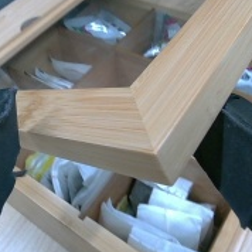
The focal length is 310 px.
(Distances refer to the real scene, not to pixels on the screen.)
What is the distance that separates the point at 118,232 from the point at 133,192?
48 mm

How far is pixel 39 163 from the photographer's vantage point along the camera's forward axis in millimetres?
224

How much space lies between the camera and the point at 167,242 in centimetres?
17.4

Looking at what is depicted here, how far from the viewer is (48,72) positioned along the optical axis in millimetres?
305

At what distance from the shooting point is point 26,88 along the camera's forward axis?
0.851ft

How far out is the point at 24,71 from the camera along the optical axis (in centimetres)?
27.9

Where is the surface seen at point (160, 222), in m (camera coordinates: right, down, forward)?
(0.021, 0.061, 0.200)

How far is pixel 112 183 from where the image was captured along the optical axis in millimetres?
198

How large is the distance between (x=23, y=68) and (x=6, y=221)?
0.14 meters

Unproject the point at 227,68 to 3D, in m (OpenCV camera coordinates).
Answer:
(0.032, -0.018, 0.101)

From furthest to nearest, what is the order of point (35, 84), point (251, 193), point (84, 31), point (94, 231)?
point (84, 31)
point (35, 84)
point (94, 231)
point (251, 193)

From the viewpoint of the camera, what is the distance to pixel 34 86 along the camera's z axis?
0.832 ft

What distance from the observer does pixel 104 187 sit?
190mm

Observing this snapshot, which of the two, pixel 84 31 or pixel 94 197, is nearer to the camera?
pixel 94 197

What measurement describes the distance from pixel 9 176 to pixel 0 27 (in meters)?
0.40

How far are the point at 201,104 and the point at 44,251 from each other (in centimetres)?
19.9

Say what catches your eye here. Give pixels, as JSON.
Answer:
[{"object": "lid", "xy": [106, 118]}]

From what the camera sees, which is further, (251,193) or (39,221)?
(39,221)
